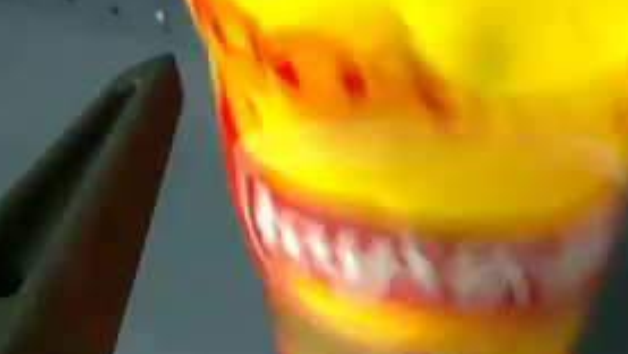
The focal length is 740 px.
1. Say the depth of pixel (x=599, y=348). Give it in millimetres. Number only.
252
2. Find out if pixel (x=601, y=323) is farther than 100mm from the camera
yes
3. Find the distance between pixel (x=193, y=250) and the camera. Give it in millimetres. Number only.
290
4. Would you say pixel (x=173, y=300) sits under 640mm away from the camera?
yes
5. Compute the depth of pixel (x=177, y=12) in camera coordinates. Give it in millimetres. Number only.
332
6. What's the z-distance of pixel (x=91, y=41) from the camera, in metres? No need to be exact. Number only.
0.36
